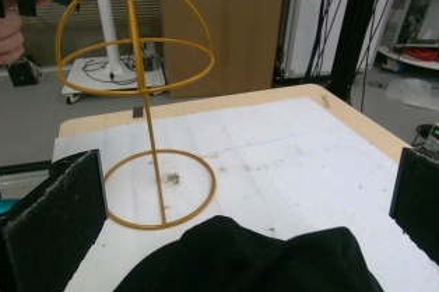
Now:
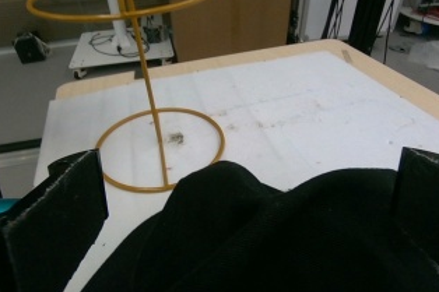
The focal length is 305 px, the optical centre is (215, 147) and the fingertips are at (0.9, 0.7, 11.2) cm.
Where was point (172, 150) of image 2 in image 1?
[169, 189]
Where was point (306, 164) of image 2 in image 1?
[287, 205]
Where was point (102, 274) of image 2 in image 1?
out of view
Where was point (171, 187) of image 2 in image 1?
[169, 226]
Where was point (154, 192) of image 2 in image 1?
[154, 229]
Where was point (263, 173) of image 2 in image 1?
[250, 214]
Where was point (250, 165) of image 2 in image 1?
[239, 207]
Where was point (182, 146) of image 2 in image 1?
[178, 186]
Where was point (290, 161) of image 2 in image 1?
[272, 202]
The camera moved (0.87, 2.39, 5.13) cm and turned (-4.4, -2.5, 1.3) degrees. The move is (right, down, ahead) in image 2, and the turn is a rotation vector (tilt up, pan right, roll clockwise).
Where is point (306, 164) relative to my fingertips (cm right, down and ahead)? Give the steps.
Match in image 1: (287, 205)
Lens distortion: small
With the camera's turn undone = (287, 205) rotated by (4.4, 2.5, -1.3) degrees = (301, 180)
Parallax in y = 180 - 164 = 16 px
Pixels from centre = 180 - 147 = 33 px
Depth = (focal length * move down - pixels from centre * move ahead) / parallax = (305 * 2.39 - 33 * 5.13) / 16 = (728.95 - 169.29) / 16 = 559.66 / 16 = 35.0 cm
Right of the camera = (x - centre x) * depth / focal length = (306 - 215) * 35.0 / 305 = 10.4 cm
Down from the camera = (y - centre y) * depth / focal length = (164 - 147) * 35.0 / 305 = 2.0 cm
Offset = (right, down, depth) - fingertips = (10.4, 2.0, 35.0) - (0.9, 0.7, 11.2) = (9.5, 1.3, 23.8) cm
Would the fingertips close on that exact spot? no
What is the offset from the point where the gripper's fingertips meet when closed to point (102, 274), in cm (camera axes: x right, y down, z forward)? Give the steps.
Match in image 1: out of view, so can't triangulate
Depth ~ 23.8 cm
Right of the camera = (x - centre x) * depth / focal length = (102 - 215) * 23.8 / 305 = -8.8 cm
Down from the camera = (y - centre y) * depth / focal length = (274 - 147) * 23.8 / 305 = 9.9 cm
Offset = (right, down, depth) - fingertips = (-8.8, 9.9, 23.8) - (0.9, 0.7, 11.2) = (-9.7, 9.2, 12.6) cm
Would the fingertips close on that exact spot? no
